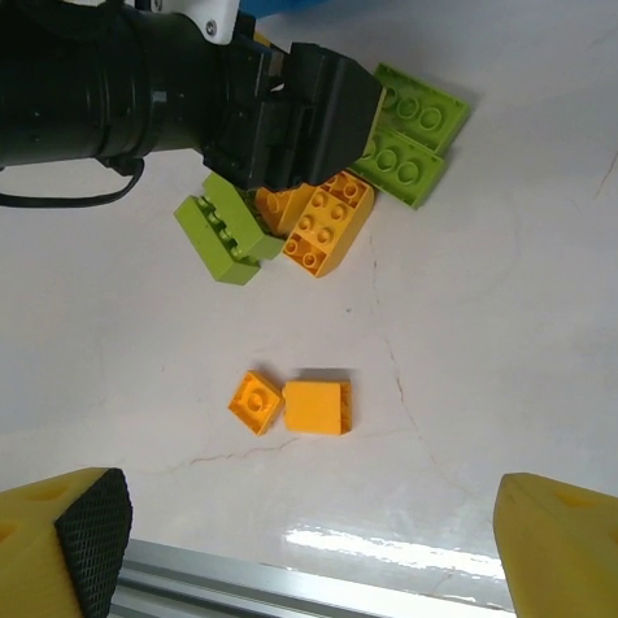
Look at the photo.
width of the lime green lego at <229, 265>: 24 mm.
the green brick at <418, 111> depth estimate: 295 mm.
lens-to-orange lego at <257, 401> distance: 341 mm.
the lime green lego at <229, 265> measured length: 70 mm.
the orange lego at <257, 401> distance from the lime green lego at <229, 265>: 92 mm.
